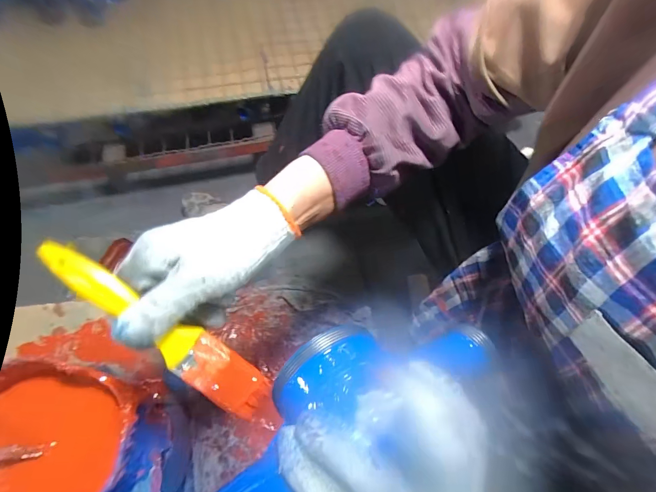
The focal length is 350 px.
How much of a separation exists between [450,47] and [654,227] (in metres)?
0.209

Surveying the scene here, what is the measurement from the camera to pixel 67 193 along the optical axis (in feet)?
2.379

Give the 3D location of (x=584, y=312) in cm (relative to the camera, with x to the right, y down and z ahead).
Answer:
(13.9, 3.6, 18.8)

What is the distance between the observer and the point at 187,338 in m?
0.237

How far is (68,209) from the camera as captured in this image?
72.7cm

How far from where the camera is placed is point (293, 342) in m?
0.637

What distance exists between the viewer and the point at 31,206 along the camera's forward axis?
0.699 metres

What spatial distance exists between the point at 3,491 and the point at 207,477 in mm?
291

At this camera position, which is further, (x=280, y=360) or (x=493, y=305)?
(x=280, y=360)

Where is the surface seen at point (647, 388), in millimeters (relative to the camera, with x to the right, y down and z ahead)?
(153, 69, 167)

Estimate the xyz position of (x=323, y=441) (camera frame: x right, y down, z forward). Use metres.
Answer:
(-0.002, 0.093, 0.166)

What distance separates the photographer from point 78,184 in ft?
2.386

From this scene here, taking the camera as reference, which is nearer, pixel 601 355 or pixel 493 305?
pixel 601 355

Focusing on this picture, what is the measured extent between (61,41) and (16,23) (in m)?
0.078

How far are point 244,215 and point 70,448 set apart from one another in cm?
29.5

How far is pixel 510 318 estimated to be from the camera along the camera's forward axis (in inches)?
12.77

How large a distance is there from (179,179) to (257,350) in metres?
0.423

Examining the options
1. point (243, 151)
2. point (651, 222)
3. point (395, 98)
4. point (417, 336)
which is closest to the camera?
point (651, 222)

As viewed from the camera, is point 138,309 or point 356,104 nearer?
point 138,309

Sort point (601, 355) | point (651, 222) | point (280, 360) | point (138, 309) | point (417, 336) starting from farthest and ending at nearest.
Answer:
1. point (280, 360)
2. point (417, 336)
3. point (138, 309)
4. point (601, 355)
5. point (651, 222)

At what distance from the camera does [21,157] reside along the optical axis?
66.3cm

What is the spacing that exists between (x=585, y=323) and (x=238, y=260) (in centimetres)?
21.0

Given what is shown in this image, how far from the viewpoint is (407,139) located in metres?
0.286
